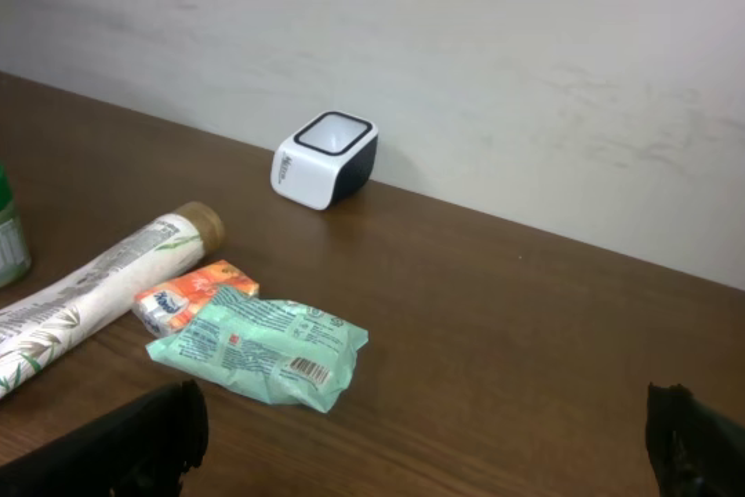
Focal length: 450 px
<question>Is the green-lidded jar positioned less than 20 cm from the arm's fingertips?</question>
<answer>No.</answer>
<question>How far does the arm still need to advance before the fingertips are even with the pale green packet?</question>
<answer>16.4 cm.</answer>
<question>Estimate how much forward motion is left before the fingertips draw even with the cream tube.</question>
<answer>15.4 cm.</answer>
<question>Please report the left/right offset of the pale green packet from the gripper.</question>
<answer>Left: 9.5 cm.</answer>
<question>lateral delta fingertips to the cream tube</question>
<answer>Left: 23.2 cm.</answer>
